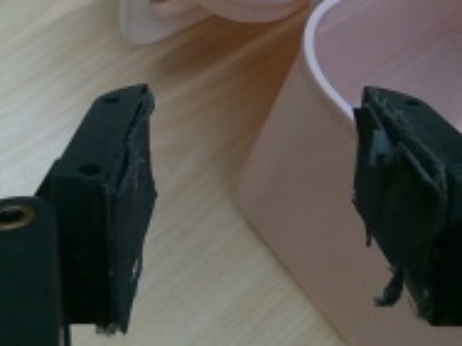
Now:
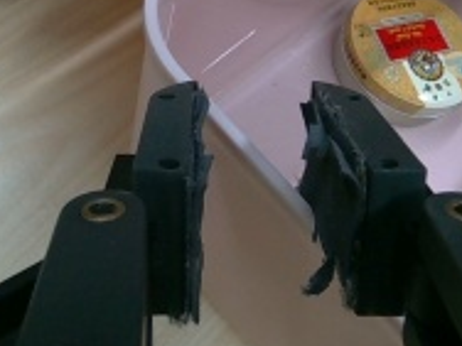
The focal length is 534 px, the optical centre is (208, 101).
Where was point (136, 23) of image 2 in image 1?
[242, 58]
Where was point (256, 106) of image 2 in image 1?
hidden
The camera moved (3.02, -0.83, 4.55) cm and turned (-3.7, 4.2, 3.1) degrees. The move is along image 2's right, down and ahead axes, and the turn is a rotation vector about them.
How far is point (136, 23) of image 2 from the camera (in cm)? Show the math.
Same point in image 1: (242, 58)
Lens distortion: small
With the camera's turn undone = (242, 58) rotated by (3.7, -4.2, -3.1) degrees = (200, 22)
Parallax in x = 200 - 136 = 64 px
Pixels from centre = 200 - 208 = -8 px
Depth = (focal length * move right - pixels from centre * move ahead) / parallax = (534 * 3.02 - (-8) * 4.55) / 64 = (1612.68 - (-36.4)) / 64 = 1649.08 / 64 = 25.8 cm
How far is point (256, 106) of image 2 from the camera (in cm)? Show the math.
Same point in image 1: hidden, so can't triangulate
Depth by eye: about 25.2 cm
